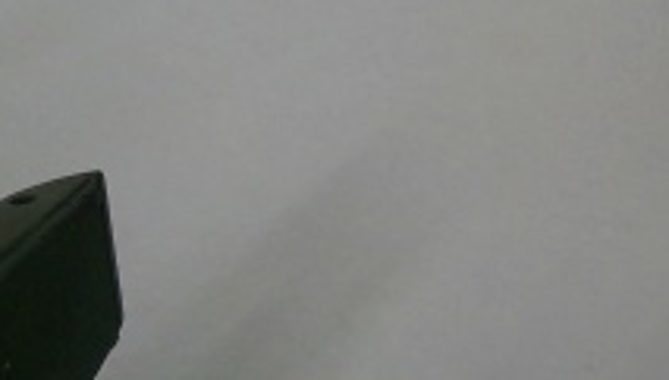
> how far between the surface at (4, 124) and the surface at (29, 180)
0.017 m
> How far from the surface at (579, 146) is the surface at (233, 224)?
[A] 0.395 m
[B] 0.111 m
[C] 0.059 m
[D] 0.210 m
B
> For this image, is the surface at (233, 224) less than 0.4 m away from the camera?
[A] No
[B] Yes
B
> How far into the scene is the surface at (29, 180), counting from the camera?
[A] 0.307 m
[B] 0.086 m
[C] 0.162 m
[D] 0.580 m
C
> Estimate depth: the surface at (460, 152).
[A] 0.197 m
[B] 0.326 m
A
